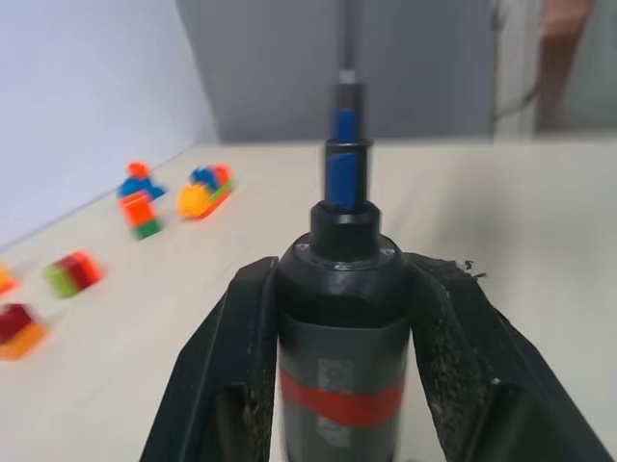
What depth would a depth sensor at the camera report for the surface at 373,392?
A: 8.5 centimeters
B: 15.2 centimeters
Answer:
A
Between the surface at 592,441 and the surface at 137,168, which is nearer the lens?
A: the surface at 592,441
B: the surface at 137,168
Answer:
A
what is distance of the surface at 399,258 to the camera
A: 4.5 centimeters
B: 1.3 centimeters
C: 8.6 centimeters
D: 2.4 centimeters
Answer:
C
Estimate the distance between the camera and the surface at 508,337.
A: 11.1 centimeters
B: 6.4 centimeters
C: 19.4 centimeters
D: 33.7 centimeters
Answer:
B
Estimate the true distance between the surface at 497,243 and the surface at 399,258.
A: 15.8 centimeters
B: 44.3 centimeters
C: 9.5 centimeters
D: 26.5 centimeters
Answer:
D
